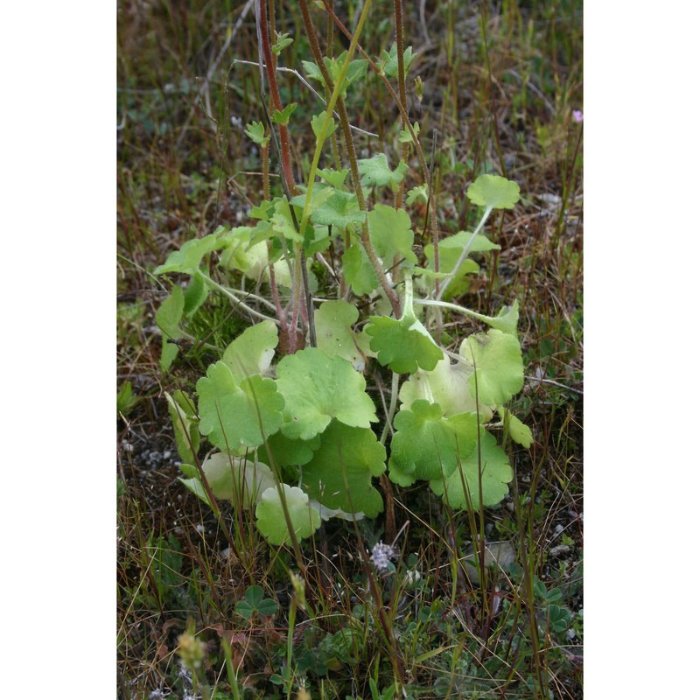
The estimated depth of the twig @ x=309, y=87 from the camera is 63.1 cm.
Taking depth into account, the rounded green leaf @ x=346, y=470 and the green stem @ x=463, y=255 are 15.5 cm apart.
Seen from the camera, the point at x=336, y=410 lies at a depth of 62.0 cm.
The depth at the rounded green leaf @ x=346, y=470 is 62.6 cm.
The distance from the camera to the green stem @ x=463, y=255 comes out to 70.2 cm.
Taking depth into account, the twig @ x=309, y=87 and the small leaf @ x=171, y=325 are 16.5 cm apart.
